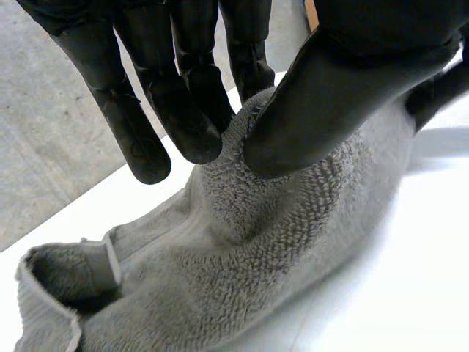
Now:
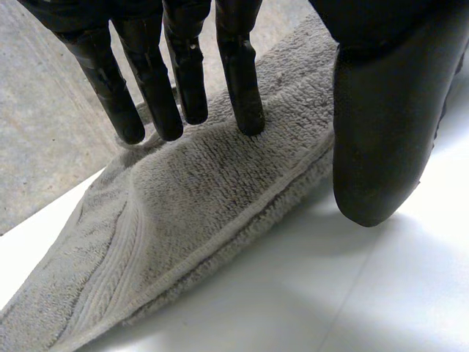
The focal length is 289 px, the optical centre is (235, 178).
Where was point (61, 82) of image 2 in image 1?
[6, 134]
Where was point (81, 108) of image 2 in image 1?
[28, 159]
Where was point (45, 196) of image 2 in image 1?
out of view
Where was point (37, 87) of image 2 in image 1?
out of view
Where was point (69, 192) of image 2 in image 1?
[14, 245]
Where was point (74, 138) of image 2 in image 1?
[20, 190]
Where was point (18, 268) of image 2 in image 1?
out of view
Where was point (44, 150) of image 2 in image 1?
out of view
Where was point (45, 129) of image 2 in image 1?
out of view
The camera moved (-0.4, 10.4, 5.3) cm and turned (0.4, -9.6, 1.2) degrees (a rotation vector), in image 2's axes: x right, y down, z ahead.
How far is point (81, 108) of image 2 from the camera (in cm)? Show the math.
In image 1: (28, 159)
Lens distortion: small
With the camera's turn undone = (28, 159) rotated by (-0.4, 9.6, -1.2) degrees = (94, 166)
Parallax in y = 166 - 108 = 58 px
Pixels from centre = 166 - 178 = -12 px
Depth = (focal length * move down - pixels from centre * move ahead) / parallax = (289 * 10.4 - (-12) * 5.3) / 58 = (3005.6 - (-63.6)) / 58 = 3069.2 / 58 = 52.9 cm
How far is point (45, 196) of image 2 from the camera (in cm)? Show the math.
In image 1: out of view, so can't triangulate
Depth by eye ~ 49.1 cm
